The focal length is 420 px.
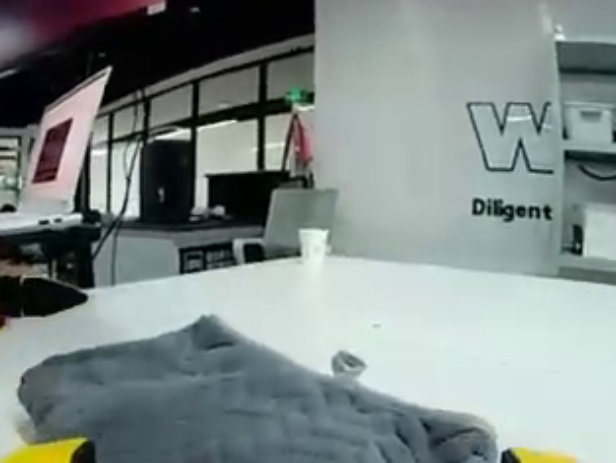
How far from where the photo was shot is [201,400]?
203 millimetres

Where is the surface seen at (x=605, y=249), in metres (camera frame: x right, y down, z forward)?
(1.507, 0.058, 1.710)

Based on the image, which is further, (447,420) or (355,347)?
(355,347)

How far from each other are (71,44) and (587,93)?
8.527 feet

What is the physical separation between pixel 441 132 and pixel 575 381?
2500 mm

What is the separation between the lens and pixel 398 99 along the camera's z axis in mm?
2691

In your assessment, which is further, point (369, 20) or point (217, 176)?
point (217, 176)

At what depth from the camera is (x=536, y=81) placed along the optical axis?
7.350 feet

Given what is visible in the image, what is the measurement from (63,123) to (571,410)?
840 mm

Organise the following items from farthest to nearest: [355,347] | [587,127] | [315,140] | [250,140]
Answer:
[250,140]
[315,140]
[587,127]
[355,347]

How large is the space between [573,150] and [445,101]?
1.060m

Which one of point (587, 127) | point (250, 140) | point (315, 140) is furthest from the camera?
point (250, 140)

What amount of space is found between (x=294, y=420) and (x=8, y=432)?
0.198 meters

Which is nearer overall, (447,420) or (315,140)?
(447,420)

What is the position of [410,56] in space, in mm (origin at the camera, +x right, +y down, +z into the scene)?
(708, -1206, 2615)

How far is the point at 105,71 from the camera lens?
1.887ft

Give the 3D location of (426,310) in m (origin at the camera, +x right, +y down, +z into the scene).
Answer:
(0.173, 0.113, 0.581)

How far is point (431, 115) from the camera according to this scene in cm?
262.4

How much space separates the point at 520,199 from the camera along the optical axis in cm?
236.4

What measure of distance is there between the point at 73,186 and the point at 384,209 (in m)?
2.425

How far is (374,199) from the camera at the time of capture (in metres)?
2.838

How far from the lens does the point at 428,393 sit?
0.311 metres

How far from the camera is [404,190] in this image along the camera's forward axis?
2740 millimetres
